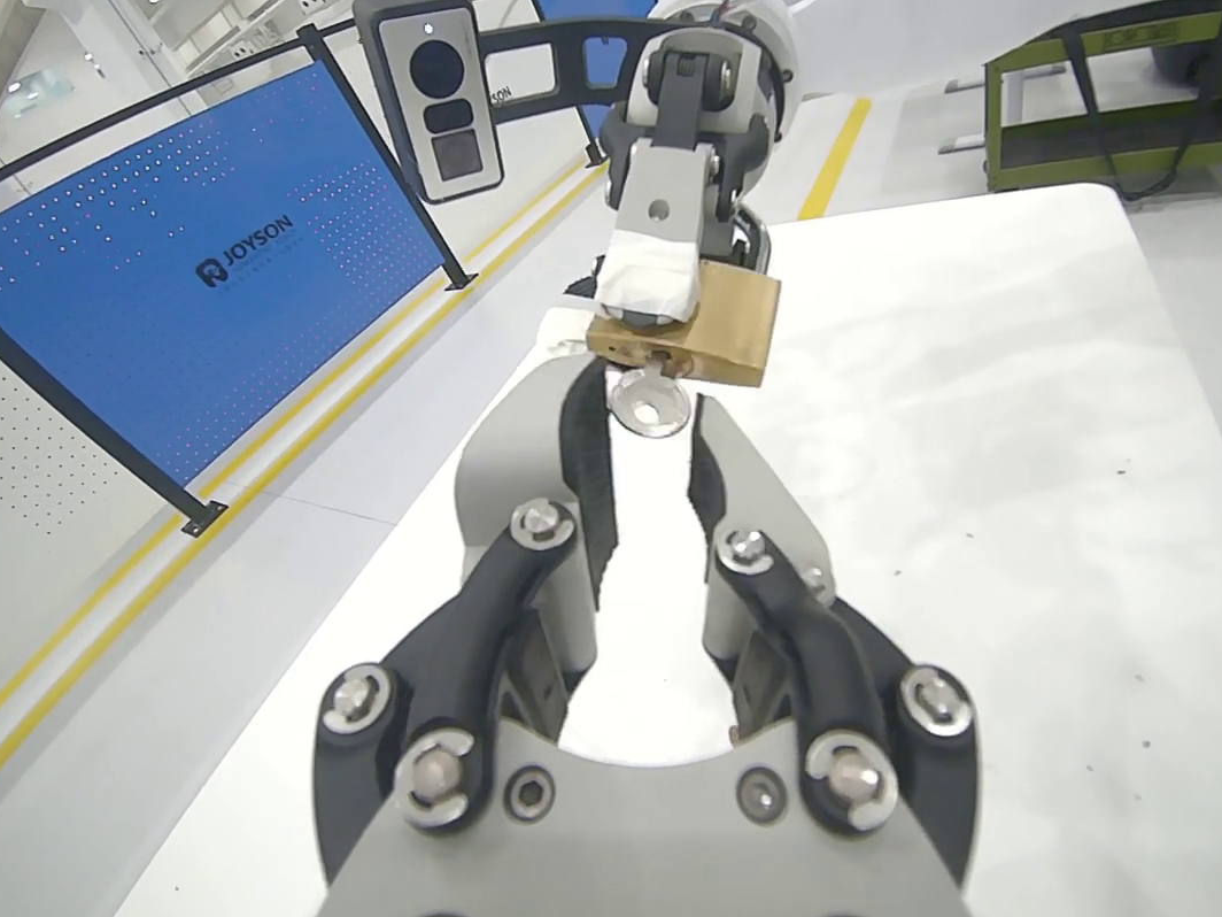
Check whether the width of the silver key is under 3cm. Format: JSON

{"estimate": true}

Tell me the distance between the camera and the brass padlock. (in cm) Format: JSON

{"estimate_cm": 13.2}

